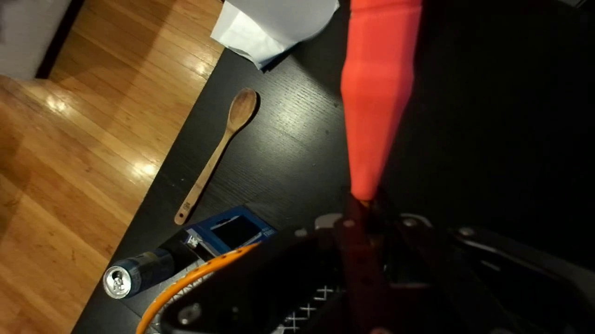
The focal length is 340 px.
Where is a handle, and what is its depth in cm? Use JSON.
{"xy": [195, 193], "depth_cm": 65.8}
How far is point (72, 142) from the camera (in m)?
1.61
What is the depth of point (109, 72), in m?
1.57
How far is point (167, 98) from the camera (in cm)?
149.2
